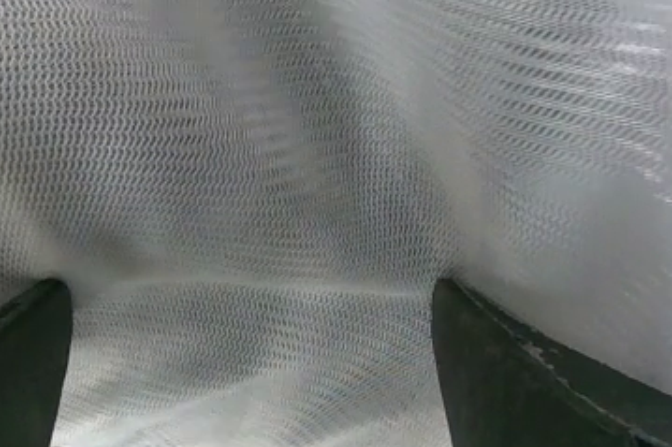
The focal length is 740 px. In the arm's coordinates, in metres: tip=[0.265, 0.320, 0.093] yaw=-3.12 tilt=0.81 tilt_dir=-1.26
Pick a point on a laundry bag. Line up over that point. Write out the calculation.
Laundry bag: pixel (242, 40)
Spot straight below the gripper: (251, 296)
Gap right in the image ≈ 0.000 m
Gap up in the image ≈ 0.051 m
Image right, in the arm's axes = (cos(yaw), sin(yaw)) = (cos(-3.12), sin(-3.12)) = (-1.000, -0.022)
Image up, in the arm's axes = (-sin(yaw), cos(yaw)) = (0.022, -1.000)
Move = gap right * image right + gap up * image up = 0.000 * (-1.000, -0.022) + 0.051 * (0.022, -1.000) = (0.001, -0.051) m
New position = tip + move = (0.265, 0.320) + (0.001, -0.051) = (0.266, 0.269) m
Distance to move = sqrt(0.001^2 + (-0.051)^2) = 0.051 m
Lined up before the move (within 0.02 m)? 0.051 >= 0.02, so no
